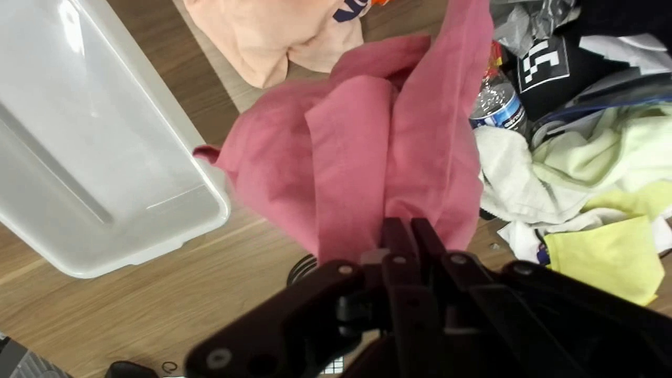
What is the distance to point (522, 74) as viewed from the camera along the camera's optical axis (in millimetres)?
498

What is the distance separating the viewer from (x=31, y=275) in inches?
26.05

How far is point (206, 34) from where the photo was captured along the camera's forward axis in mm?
472

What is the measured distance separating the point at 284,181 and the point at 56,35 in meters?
0.461

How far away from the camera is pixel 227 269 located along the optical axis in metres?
0.685

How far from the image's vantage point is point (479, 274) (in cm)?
11.9

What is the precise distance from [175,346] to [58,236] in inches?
14.44

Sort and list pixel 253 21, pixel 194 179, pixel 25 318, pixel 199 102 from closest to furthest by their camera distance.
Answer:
pixel 253 21, pixel 199 102, pixel 194 179, pixel 25 318

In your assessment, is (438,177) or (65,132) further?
(65,132)

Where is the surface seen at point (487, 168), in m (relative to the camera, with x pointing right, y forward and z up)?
(0.203, 0.521, 0.031)

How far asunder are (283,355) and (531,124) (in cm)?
54.4

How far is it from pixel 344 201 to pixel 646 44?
0.440m

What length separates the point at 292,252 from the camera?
2.211 feet

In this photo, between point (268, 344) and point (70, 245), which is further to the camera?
point (70, 245)

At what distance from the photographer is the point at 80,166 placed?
56.5 centimetres

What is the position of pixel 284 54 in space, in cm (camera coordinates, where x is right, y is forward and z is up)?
(-6.6, 47.6, 16.9)

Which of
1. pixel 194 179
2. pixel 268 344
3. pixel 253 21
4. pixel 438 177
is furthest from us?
pixel 194 179

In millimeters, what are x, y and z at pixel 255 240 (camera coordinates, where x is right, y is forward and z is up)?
(-138, 652, -83)

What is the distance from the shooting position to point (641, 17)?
0.405 m

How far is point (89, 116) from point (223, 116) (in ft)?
0.590

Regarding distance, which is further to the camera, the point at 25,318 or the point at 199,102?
the point at 25,318

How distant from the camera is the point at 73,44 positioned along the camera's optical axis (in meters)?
0.471

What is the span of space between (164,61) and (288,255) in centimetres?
36.2
